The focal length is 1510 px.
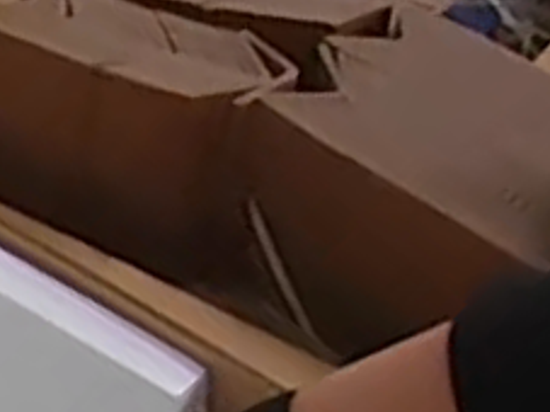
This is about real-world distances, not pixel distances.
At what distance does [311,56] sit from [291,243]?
14.2cm

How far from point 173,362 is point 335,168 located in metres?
0.33

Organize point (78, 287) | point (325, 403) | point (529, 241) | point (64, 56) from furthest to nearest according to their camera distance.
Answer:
1. point (64, 56)
2. point (529, 241)
3. point (78, 287)
4. point (325, 403)

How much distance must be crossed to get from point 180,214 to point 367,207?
15.9 centimetres

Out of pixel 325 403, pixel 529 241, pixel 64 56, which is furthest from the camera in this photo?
pixel 64 56

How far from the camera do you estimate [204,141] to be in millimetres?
1047

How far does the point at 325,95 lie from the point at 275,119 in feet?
0.19

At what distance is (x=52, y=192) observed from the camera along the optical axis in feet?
3.69

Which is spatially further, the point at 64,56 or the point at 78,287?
the point at 64,56

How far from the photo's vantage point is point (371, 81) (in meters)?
1.08

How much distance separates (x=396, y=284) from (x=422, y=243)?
4.4 cm

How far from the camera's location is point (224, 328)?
3.192 ft

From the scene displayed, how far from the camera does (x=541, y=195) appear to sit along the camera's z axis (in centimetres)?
97.6

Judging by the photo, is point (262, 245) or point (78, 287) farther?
point (262, 245)

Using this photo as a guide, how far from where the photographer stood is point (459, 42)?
1.12 metres

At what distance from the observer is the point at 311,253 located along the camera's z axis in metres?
1.04

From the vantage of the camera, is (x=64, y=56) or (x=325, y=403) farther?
(x=64, y=56)

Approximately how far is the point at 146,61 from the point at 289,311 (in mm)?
204

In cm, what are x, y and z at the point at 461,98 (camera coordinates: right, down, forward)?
(13.2, -7.6, 106.8)

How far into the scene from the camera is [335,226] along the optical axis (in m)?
1.02

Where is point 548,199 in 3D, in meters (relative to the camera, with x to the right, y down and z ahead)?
(0.176, -0.004, 0.972)

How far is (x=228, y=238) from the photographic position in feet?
3.54

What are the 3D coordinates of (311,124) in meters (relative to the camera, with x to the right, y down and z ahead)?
(0.025, -0.055, 1.019)
